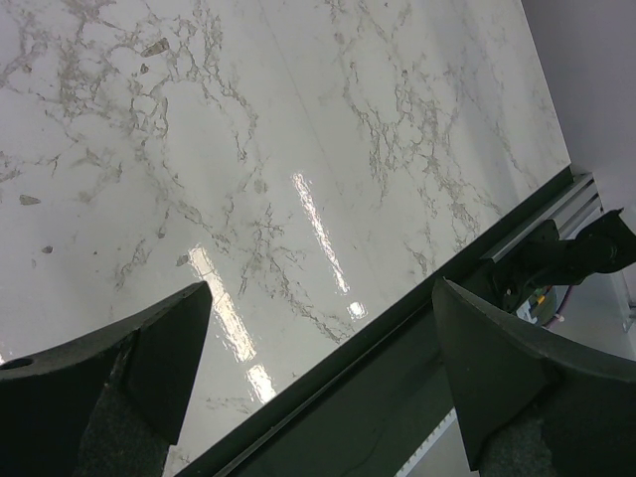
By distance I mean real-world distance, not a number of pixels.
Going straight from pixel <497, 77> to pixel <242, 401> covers 566 mm.
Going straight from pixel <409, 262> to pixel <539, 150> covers 365 mm.
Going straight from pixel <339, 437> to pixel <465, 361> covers 287 mm.
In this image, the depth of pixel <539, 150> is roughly 633 mm.
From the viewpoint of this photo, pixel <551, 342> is 86 mm away.
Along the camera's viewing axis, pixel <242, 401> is 316 mm out.
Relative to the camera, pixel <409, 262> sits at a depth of 438 mm.
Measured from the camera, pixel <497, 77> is 582 mm away.
